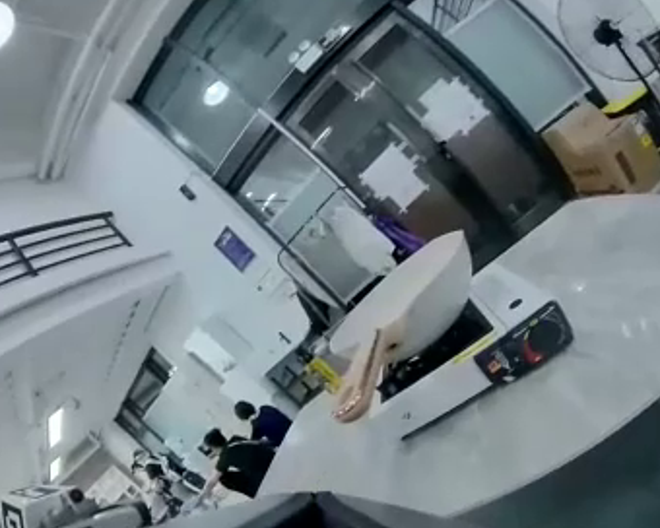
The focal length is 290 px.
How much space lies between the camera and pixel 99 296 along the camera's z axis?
2343 millimetres

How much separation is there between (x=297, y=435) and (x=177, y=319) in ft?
10.992

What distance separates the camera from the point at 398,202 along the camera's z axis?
296.4 centimetres

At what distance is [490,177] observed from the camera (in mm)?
2706

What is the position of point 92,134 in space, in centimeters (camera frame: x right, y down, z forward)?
(-297.9, -187.9, 323.4)

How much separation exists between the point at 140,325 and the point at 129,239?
1.202m

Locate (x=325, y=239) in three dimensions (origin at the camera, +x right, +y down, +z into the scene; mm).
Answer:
(-49, -253, 3123)

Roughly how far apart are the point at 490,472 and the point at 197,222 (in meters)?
3.449

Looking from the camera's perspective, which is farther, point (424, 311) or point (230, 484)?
point (230, 484)

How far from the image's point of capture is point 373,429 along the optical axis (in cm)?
52.6

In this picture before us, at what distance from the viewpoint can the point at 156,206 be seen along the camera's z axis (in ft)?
10.760

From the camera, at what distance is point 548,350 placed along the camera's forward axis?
0.332 metres

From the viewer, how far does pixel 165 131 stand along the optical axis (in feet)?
11.195

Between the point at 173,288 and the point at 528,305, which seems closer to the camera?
the point at 528,305

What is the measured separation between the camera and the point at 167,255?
336.8 centimetres

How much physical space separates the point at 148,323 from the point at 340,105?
359.5 centimetres

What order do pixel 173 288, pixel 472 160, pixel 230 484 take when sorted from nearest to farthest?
1. pixel 230 484
2. pixel 472 160
3. pixel 173 288

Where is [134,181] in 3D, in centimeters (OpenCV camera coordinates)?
(-231.0, -112.0, 326.5)

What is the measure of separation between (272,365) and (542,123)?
3.740 m

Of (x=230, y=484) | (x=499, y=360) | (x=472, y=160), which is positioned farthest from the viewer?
(x=472, y=160)

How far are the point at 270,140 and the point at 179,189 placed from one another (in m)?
1.114

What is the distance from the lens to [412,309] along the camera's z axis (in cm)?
37.9
